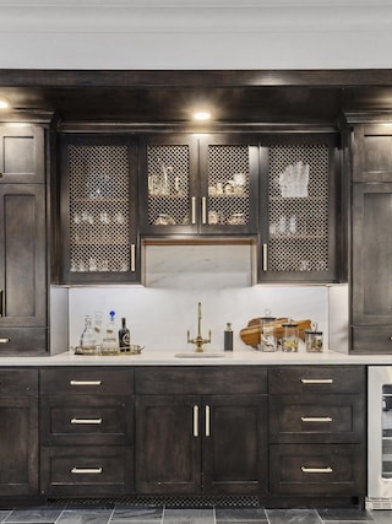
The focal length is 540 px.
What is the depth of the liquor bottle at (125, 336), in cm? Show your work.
Opposite edges: (124, 317), (124, 352)
True size ≈ 23.7 cm
Size in pixels = 352 - 317 = 35 px
Depth = focal length × true size / size in pixels = 540 × 23.7 / 35 = 365.7 cm
